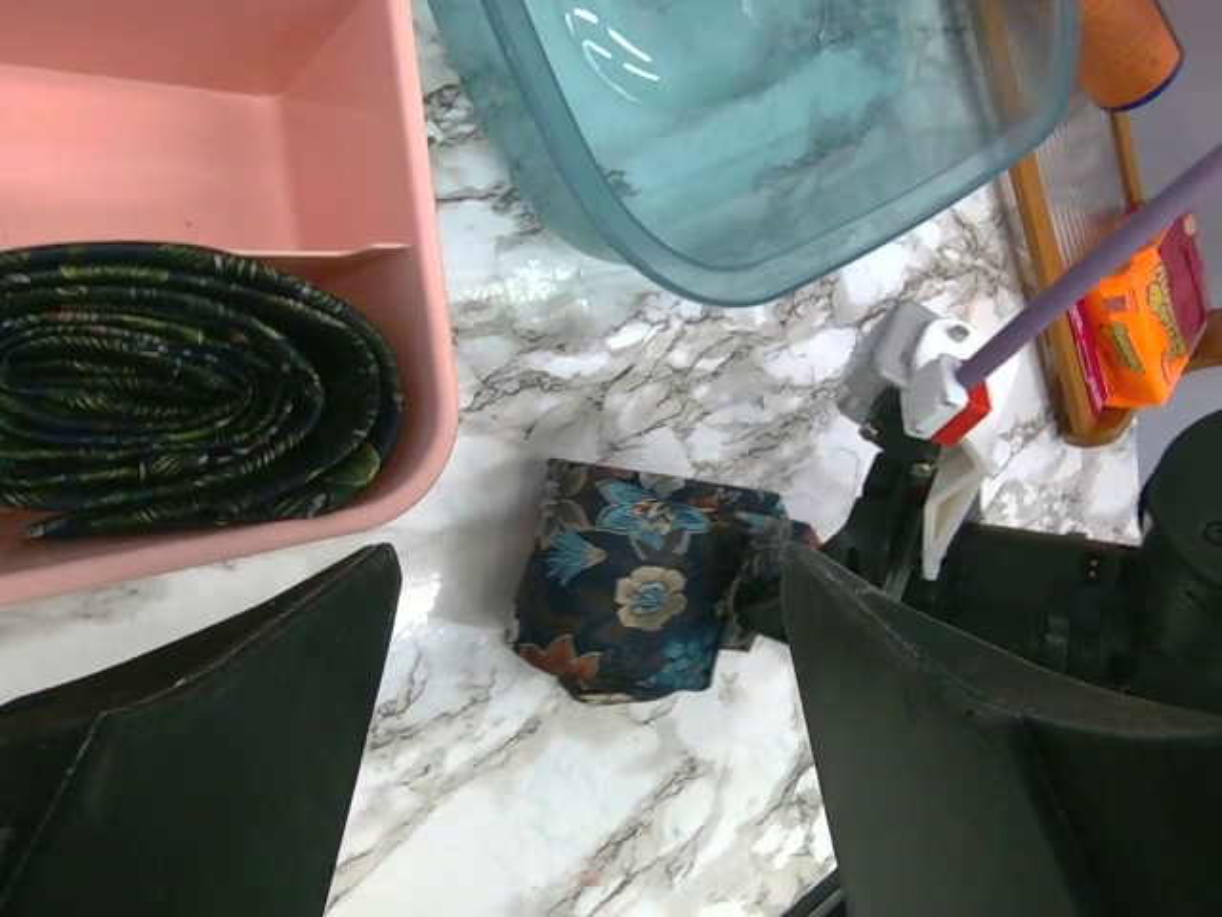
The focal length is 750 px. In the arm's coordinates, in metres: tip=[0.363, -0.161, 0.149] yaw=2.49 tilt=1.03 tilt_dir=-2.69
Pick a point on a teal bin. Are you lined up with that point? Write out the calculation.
Teal bin: at (732, 148)
Spot straight below the gripper: (362, 522)
Error right in the image: about 0.170 m
Error up in the image: about 0.169 m
Image right, in the arm's axes = (cos(yaw), sin(yaw)) = (cos(2.49), sin(2.49)) = (-0.795, 0.606)
Image up, in the arm's axes = (-sin(yaw), cos(yaw)) = (-0.606, -0.795)
Move = error right * image right + error up * image up = 0.170 * (-0.795, 0.606) + 0.169 * (-0.606, -0.795) = (-0.238, -0.031) m
New position = tip + move = (0.363, -0.161) + (-0.238, -0.031) = (0.125, -0.192) m
Distance to move = sqrt((-0.238)^2 + (-0.031)^2) = 0.240 m
Lined up (within 0.02 m)? 0.240 >= 0.02, so no
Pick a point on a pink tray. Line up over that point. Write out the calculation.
Pink tray: at (243, 125)
Spot straight below the gripper: (362, 522)
Error right in the image: about -0.039 m
Error up in the image: about 0.122 m
Image right, in the arm's axes = (cos(yaw), sin(yaw)) = (cos(2.49), sin(2.49)) = (-0.795, 0.606)
Image up, in the arm's axes = (-sin(yaw), cos(yaw)) = (-0.606, -0.795)
Move = error right * image right + error up * image up = -0.039 * (-0.795, 0.606) + 0.122 * (-0.606, -0.795) = (-0.043, -0.121) m
New position = tip + move = (0.363, -0.161) + (-0.043, -0.121) = (0.320, -0.282) m
Distance to move = sqrt((-0.043)^2 + (-0.121)^2) = 0.128 m
Lined up already (within 0.02 m)? 0.128 >= 0.02, so no
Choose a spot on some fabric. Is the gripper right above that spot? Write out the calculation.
Fabric: at (188, 386)
Spot straight below the gripper: (362, 522)
Error right in the image: about -0.060 m
Error up in the image: about 0.039 m
Image right, in the arm's axes = (cos(yaw), sin(yaw)) = (cos(2.49), sin(2.49)) = (-0.795, 0.606)
Image up, in the arm's axes = (-sin(yaw), cos(yaw)) = (-0.606, -0.795)
Move = error right * image right + error up * image up = -0.060 * (-0.795, 0.606) + 0.039 * (-0.606, -0.795) = (0.024, -0.067) m
New position = tip + move = (0.363, -0.161) + (0.024, -0.067) = (0.387, -0.228) m
Distance to move = sqrt(0.024^2 + (-0.067)^2) = 0.071 m
Lined up (within 0.02 m)? 0.071 >= 0.02, so no
